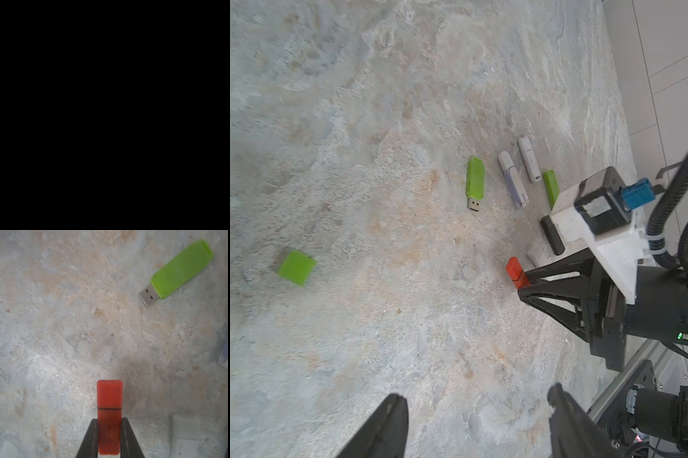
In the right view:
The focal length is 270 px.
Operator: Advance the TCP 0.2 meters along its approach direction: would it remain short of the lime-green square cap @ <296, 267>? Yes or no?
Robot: no
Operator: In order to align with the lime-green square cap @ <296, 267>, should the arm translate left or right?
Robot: left
